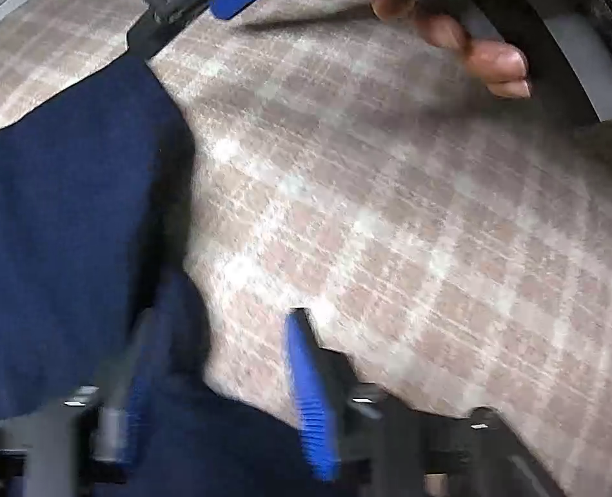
From where the picture was taken, the surface at (505,380) is about 153 mm away.
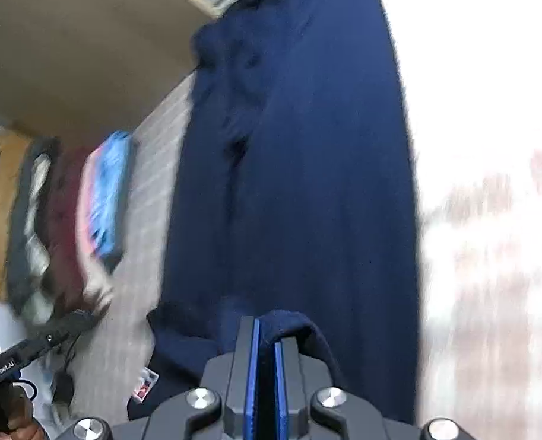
From where the picture was taken, the surface at (514,220) is about 154 mm away.
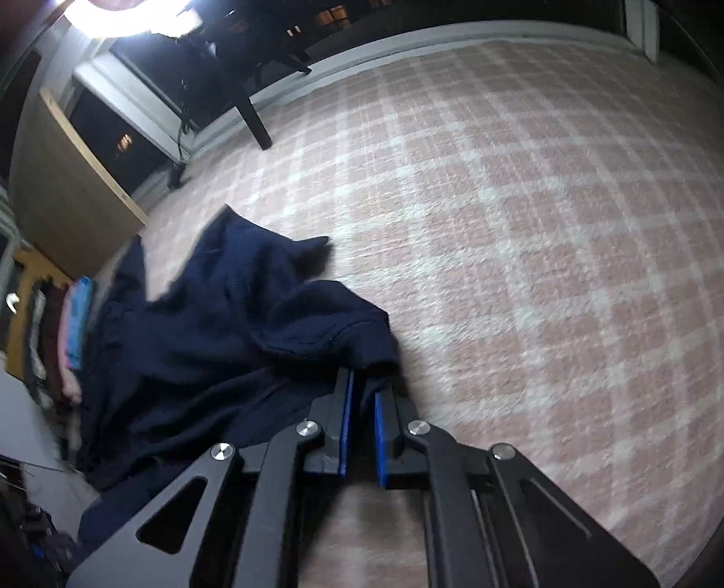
From where the picture was taken, the surface at (408,471) is about 66 mm away.
